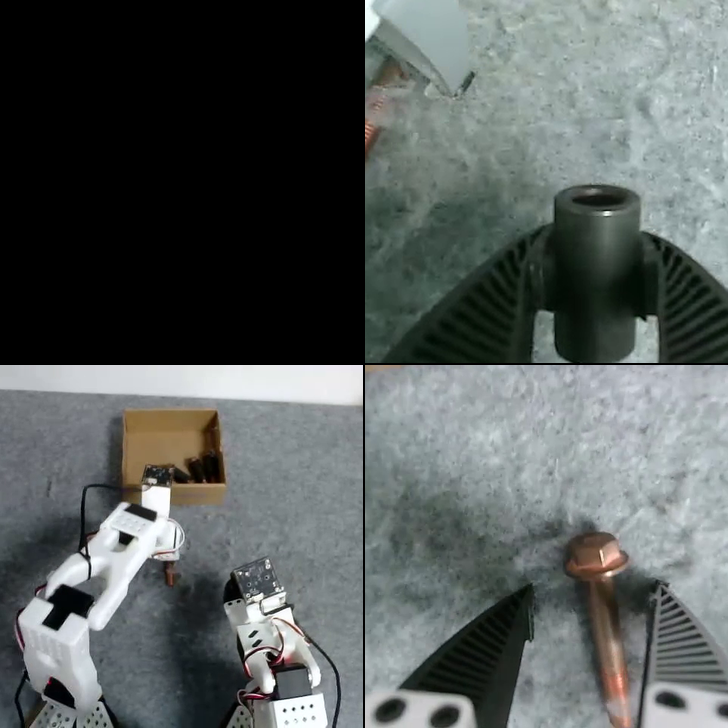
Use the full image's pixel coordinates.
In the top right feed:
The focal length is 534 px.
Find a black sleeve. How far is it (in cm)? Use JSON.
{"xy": [595, 280], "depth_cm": 10.8}
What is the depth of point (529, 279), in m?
0.106
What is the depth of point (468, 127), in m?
0.191
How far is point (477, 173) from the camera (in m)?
0.183
